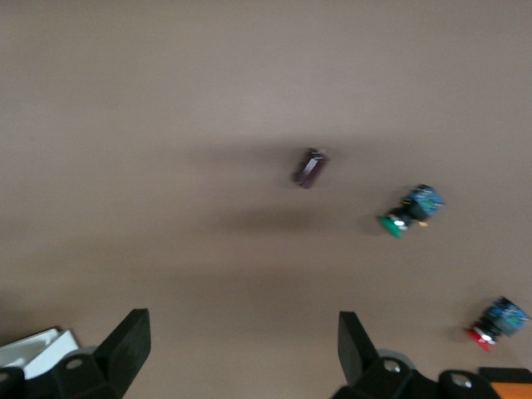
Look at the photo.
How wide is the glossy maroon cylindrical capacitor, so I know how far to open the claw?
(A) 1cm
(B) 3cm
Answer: B
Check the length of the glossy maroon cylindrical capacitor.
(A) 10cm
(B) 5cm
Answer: B
